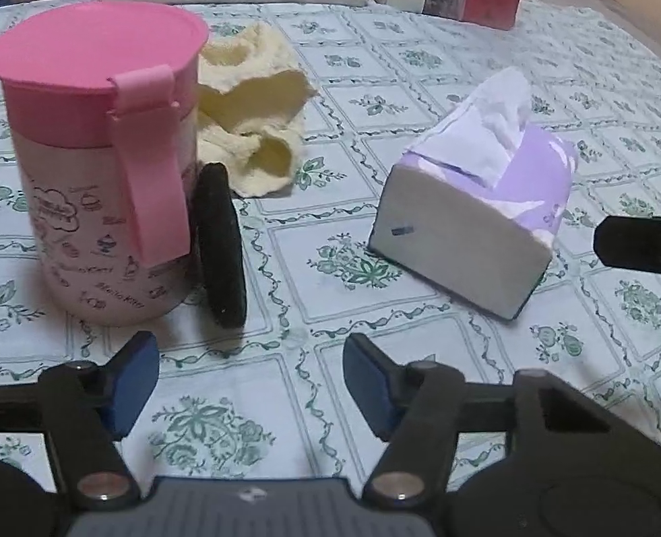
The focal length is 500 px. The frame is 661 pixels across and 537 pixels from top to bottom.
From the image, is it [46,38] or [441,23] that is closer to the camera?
[46,38]

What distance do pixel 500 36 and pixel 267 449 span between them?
661 millimetres

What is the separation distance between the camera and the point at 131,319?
0.234 metres

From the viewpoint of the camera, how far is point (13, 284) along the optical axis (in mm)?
230

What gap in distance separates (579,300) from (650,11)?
145.6cm

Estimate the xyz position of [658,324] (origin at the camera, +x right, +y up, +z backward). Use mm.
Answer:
(240, -46, -308)

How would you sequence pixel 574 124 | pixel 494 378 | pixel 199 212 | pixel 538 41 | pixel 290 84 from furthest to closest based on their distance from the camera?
pixel 538 41, pixel 574 124, pixel 290 84, pixel 494 378, pixel 199 212

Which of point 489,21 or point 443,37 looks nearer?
point 443,37

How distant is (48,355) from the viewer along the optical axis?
0.211 m

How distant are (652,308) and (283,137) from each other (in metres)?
0.295

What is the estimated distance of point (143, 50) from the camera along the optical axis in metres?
0.161

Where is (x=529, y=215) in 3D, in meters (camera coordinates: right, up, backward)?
(0.103, 0.025, -0.244)

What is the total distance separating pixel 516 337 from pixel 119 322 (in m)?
0.216

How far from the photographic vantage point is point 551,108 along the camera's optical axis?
51.1 centimetres

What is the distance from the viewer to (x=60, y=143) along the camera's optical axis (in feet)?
0.517

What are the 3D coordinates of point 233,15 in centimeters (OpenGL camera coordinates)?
(-10.7, 29.4, -52.5)

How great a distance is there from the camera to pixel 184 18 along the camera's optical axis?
0.619 ft

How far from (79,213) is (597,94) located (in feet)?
2.081

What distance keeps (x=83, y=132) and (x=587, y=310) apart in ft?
1.000

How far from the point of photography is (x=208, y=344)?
239 mm

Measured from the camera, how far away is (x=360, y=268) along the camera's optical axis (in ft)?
0.951

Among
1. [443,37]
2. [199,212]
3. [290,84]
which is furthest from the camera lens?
[443,37]

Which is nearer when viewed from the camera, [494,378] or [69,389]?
[69,389]
